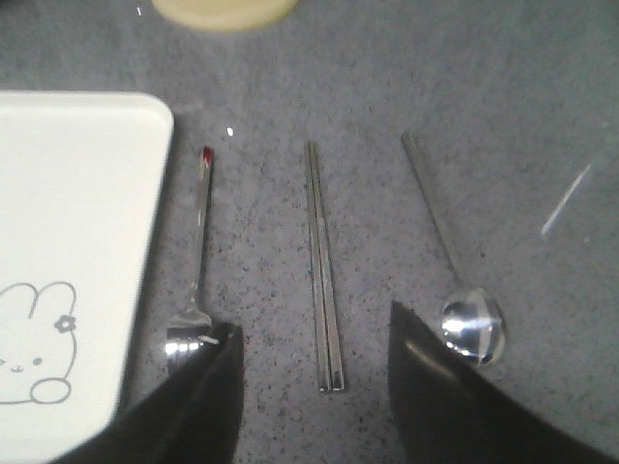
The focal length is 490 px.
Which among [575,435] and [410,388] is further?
[575,435]

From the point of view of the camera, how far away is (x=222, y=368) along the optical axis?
0.093 m

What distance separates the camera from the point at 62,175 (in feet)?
1.123

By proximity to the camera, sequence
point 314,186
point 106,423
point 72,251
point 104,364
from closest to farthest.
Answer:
point 106,423 → point 104,364 → point 72,251 → point 314,186

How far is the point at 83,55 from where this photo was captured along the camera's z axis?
416 mm

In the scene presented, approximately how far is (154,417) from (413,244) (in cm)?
26.4

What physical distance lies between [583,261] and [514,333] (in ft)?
0.246

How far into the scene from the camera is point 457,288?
1.004 ft

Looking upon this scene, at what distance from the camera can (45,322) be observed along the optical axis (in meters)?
0.284

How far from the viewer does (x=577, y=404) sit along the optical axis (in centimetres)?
27.0

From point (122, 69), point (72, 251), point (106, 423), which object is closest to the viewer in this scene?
point (106, 423)

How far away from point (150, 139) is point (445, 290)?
234 mm

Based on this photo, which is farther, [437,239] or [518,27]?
[518,27]

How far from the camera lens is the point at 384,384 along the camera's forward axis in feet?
0.896

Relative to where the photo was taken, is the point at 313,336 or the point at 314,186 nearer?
the point at 313,336

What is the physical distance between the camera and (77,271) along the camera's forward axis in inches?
11.92

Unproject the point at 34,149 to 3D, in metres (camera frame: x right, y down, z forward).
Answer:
(-0.197, -0.059, 0.354)

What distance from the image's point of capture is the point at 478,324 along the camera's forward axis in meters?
0.293

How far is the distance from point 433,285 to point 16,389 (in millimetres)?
241

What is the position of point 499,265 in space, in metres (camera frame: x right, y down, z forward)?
(0.122, 0.021, 0.317)

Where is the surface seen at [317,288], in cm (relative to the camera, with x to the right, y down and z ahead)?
(0.5, 3.5, 30.2)

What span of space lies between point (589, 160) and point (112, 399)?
357 mm

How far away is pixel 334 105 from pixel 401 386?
12.55 inches
